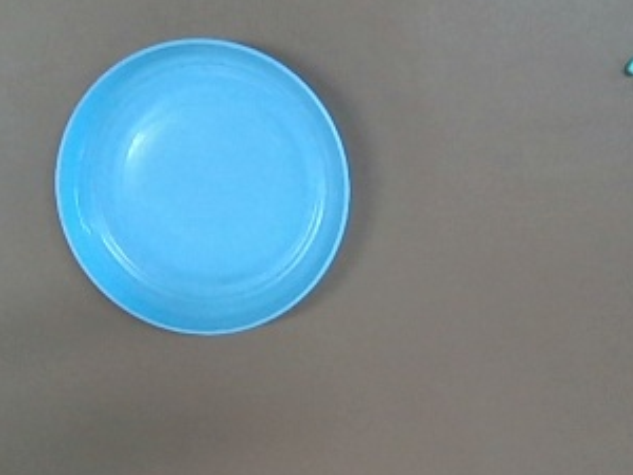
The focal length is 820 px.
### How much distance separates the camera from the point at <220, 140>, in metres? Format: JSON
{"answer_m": 0.562}

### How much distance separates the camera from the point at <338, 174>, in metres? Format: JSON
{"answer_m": 0.552}

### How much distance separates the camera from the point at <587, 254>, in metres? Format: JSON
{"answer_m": 0.572}

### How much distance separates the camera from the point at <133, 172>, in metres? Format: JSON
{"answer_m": 0.566}

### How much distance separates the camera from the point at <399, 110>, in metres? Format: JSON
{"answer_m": 0.560}

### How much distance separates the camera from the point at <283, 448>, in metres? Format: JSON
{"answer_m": 0.602}

